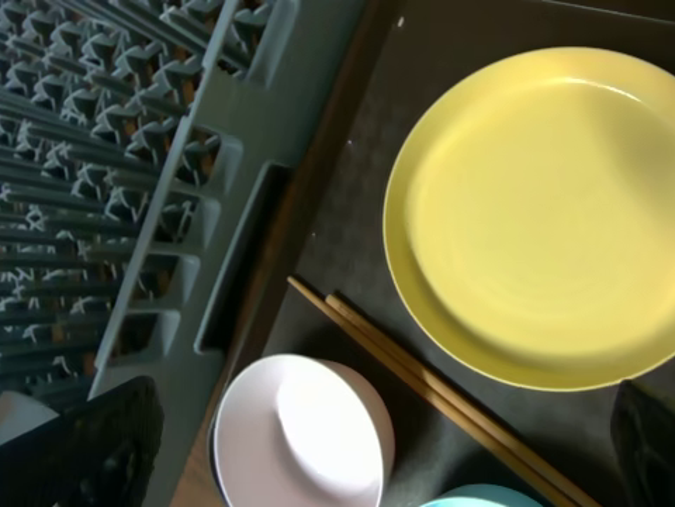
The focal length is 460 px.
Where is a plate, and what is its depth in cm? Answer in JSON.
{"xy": [570, 211], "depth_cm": 25.8}
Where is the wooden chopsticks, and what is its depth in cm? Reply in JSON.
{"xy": [414, 373], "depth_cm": 28.9}
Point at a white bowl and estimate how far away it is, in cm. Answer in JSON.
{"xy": [304, 431], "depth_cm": 31.8}
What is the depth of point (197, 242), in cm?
29.4
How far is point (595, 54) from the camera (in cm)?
24.6
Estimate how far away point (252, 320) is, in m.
0.345
